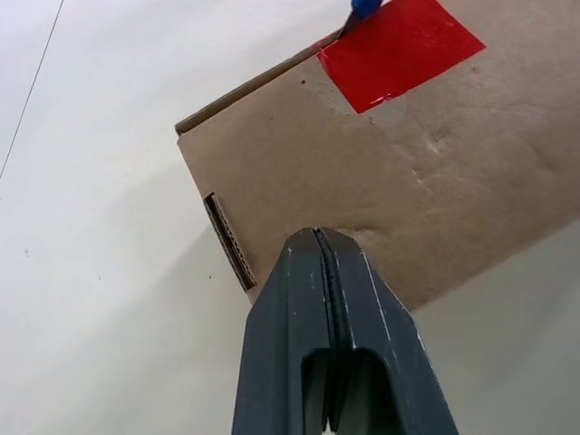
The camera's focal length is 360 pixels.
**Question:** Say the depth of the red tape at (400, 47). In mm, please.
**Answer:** The depth is 122 mm.

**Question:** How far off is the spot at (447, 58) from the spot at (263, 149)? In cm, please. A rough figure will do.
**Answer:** About 7 cm, straight-line.

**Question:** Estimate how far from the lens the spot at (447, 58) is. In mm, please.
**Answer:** 116 mm, roughly.

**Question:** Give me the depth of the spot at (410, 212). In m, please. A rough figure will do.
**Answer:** It's 0.10 m away.

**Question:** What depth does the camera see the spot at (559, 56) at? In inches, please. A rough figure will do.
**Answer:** Maybe 4 in.

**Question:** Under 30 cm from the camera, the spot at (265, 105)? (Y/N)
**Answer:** Y.

